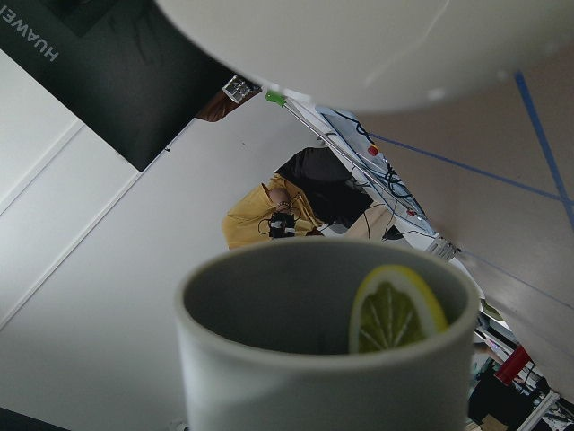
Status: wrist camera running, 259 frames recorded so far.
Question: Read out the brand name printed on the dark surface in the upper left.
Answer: HUAWEI

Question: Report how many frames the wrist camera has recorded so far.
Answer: The wrist camera has recorded 259 frames so far.

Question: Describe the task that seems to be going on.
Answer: Handling a cup with a lemon slice

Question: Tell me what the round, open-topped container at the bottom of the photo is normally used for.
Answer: It is normally used for holding drinks.

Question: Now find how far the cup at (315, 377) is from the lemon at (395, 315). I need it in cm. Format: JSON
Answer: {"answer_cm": 5.9}

